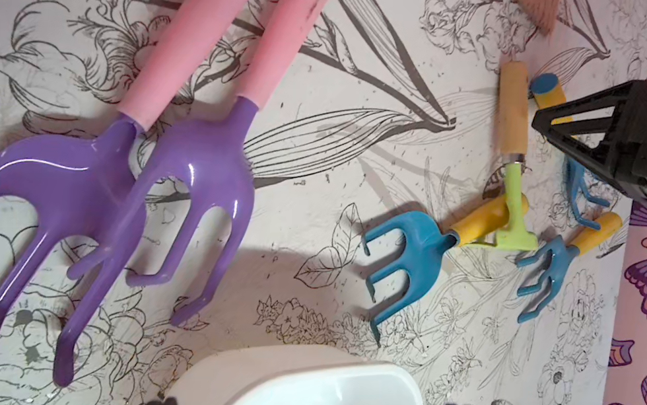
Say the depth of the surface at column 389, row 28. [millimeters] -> ~315 mm.
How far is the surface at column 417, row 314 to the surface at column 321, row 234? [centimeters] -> ~13 cm.
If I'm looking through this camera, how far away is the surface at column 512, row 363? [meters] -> ~0.48 m.
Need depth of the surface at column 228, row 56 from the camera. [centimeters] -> ~24 cm.
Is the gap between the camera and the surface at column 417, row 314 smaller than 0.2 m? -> No.
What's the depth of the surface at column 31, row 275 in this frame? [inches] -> ~8 in.
